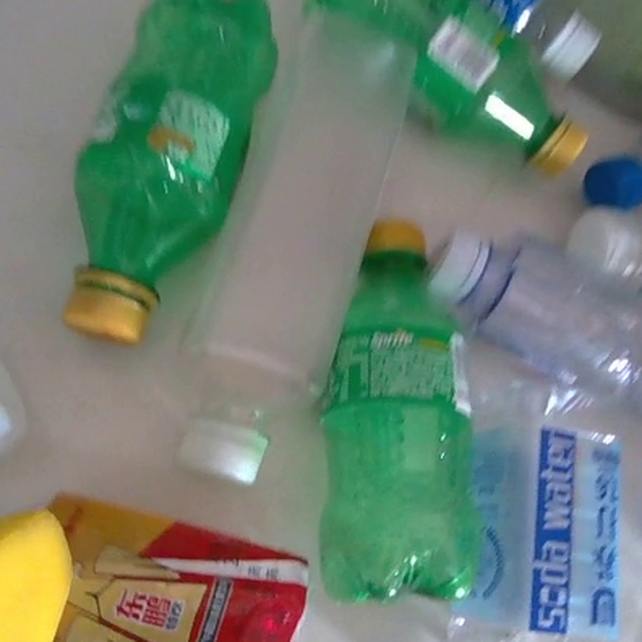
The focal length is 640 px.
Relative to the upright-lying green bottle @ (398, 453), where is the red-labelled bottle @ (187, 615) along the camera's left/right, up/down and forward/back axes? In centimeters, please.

left 6.6, down 4.0 and back 4.2

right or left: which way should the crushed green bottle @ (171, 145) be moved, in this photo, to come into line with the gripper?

right

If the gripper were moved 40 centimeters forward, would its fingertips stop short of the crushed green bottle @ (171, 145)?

no

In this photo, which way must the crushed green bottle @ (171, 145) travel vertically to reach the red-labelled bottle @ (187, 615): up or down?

down

